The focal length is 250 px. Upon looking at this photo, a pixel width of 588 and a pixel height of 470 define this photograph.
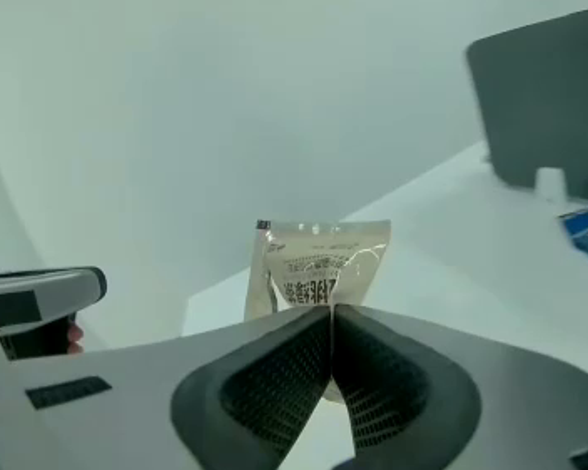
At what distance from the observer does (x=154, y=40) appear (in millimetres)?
372

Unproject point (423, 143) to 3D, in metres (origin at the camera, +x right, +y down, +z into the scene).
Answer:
(0.306, -0.212, 0.517)

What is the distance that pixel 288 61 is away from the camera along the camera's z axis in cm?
41.9

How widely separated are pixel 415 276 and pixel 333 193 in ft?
0.901

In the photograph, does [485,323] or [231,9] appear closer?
[485,323]

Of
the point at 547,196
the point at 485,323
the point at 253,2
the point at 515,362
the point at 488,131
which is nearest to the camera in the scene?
the point at 515,362

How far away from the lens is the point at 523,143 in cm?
25.3

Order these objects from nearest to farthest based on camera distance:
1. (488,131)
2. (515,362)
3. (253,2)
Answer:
(515,362) < (488,131) < (253,2)

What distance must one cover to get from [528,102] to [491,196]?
0.562 ft

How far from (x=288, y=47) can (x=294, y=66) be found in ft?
0.133

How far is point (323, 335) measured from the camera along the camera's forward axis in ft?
0.372

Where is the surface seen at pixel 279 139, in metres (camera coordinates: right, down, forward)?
(-0.032, -0.185, 0.473)

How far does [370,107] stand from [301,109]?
0.150m

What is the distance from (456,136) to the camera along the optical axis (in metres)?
0.532

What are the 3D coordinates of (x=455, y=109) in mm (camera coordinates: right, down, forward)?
(411, -310, 505)

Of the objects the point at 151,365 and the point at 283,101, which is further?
the point at 283,101

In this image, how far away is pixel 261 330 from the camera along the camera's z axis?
0.100 m

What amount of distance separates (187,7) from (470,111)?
72.2cm

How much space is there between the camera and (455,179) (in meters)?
0.448

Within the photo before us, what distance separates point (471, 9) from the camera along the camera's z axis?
406 millimetres

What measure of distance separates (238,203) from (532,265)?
1.607ft

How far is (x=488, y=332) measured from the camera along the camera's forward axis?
7.72 inches

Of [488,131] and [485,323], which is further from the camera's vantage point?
[488,131]
